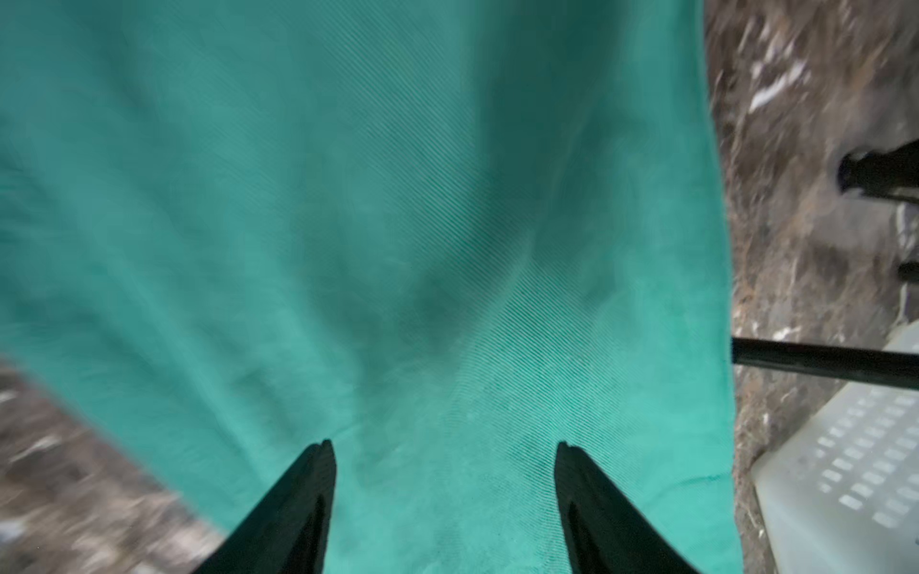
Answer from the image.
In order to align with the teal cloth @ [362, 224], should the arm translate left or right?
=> left
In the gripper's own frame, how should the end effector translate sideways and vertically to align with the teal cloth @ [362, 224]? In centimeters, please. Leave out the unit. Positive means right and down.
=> [-3.3, -5.3]
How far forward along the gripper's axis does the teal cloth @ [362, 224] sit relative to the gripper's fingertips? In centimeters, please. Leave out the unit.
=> 4.9
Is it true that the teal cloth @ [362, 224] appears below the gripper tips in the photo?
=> no
